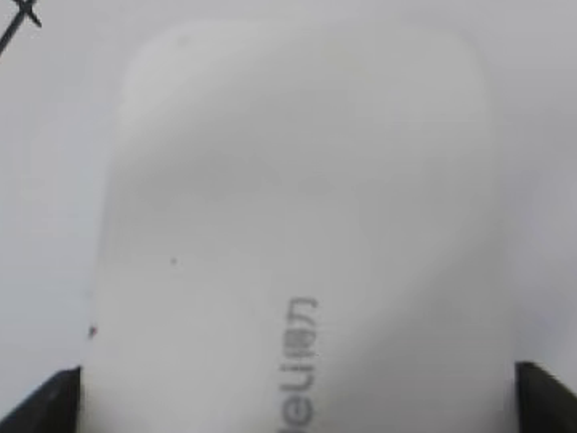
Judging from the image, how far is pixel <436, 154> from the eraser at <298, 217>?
Around 2.3 centimetres.
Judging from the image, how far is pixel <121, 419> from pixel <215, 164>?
Around 4.0 centimetres.
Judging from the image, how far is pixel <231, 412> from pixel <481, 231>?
Around 4.4 centimetres.
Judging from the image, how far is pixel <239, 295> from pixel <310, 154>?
Around 2.4 centimetres.
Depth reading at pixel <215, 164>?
Around 11.9 centimetres.
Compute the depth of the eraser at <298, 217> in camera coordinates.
Around 11.6 centimetres.
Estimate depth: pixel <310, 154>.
Around 11.9 centimetres.
